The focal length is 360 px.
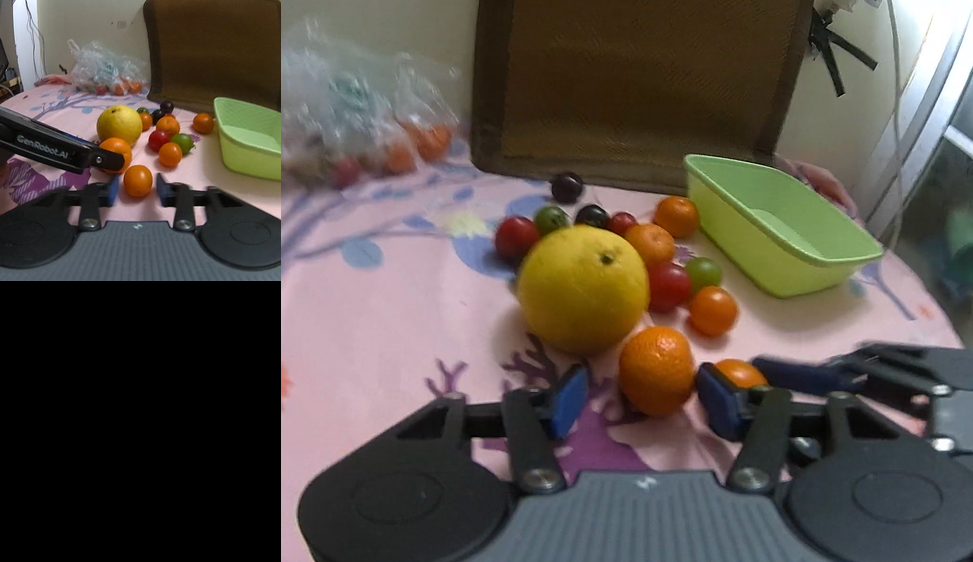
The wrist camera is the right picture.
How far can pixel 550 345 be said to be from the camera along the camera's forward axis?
180mm

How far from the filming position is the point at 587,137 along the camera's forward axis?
0.37m

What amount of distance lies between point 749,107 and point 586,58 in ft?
0.70

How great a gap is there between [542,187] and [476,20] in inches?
7.83

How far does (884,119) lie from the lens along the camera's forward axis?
0.47 meters

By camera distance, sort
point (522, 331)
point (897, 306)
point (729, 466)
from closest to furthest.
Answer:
1. point (729, 466)
2. point (522, 331)
3. point (897, 306)

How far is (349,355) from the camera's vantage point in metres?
0.14

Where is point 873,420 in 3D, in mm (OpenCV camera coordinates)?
(61, 35, 67)

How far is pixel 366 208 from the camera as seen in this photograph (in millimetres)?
224

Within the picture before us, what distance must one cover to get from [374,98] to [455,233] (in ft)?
0.61

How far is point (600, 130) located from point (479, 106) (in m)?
0.14

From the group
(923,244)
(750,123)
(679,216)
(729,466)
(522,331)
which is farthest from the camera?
(923,244)

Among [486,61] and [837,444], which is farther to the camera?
[486,61]

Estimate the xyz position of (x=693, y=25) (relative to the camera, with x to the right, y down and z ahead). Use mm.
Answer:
(68, -278, 307)

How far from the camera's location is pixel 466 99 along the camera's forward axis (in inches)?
12.53

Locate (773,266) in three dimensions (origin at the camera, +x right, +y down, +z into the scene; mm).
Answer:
(107, -11, 247)

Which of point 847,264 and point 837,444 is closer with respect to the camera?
point 837,444

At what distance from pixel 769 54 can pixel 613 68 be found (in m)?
0.19

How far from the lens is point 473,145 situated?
13.39 inches

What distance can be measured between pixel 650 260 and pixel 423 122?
0.27 metres

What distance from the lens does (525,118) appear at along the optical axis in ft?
1.14

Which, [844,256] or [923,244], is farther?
[923,244]

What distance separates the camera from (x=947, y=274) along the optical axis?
432mm
